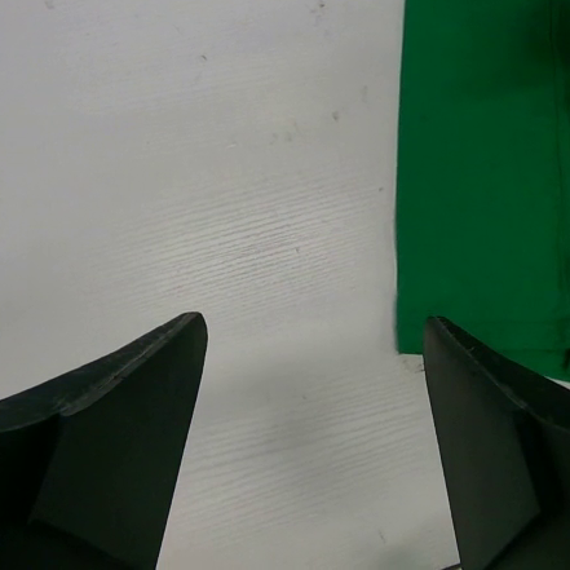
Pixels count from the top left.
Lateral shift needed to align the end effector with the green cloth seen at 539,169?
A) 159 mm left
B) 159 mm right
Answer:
B
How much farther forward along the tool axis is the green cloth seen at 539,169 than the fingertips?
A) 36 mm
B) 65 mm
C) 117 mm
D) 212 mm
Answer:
D
